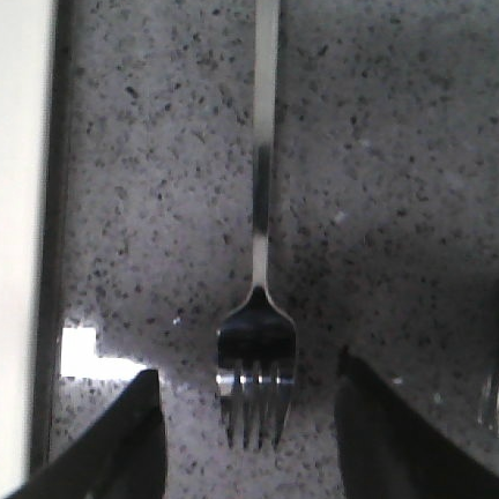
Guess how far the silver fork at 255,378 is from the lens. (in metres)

0.173

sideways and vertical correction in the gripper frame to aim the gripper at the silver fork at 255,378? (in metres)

0.001 to the right; 0.026 down

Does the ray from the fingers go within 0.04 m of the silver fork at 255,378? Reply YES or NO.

YES

